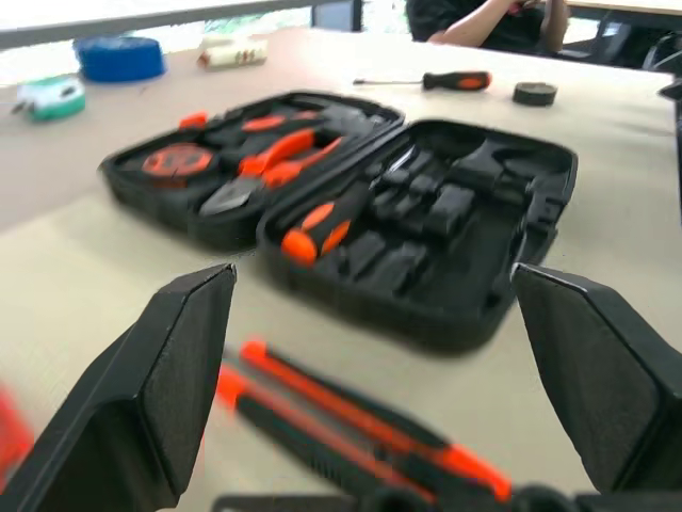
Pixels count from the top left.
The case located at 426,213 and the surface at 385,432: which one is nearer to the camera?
The surface at 385,432
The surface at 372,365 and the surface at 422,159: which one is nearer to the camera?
The surface at 372,365
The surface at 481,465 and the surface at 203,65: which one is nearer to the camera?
The surface at 481,465
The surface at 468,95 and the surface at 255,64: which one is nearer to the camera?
The surface at 468,95
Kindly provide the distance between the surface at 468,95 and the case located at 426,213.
34.6 centimeters
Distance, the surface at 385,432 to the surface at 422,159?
24.0 centimeters
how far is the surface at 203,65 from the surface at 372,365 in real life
60.8 centimeters
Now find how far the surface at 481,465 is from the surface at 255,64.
66.4 centimeters
